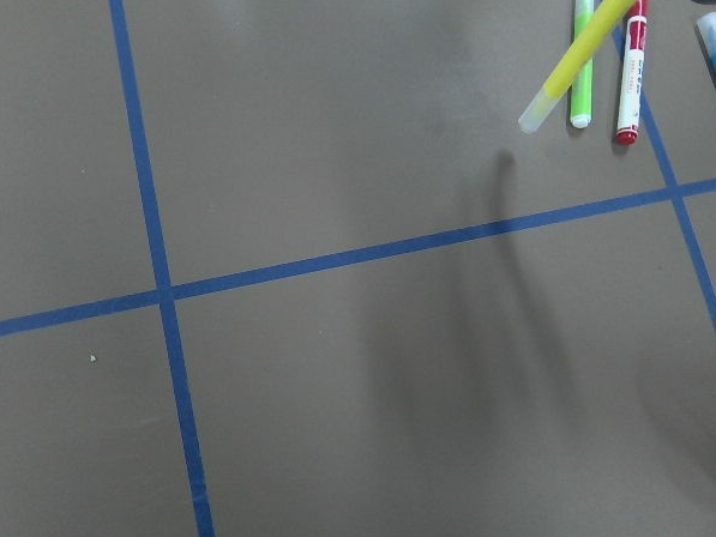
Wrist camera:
What depth would a depth sensor at the camera report for point x=82, y=278, in inches? Digits only. -> 15
Give me the direct distance from point x=471, y=404 to point x=82, y=278. Give it in inches. Digits only. -> 11
Let me know the depth of point x=675, y=305. Give it in inches. Digits only. -> 17
Tell me how far into the scene point x=342, y=261 sits, measured from the camera. Give it in inches. Digits only. -> 16
Tell me the distance from the viewpoint to point x=558, y=354. Give it in inches. Digits only. -> 16
For the log: distance between point x=362, y=423 and point x=187, y=206, in inches? Digits only. -> 8
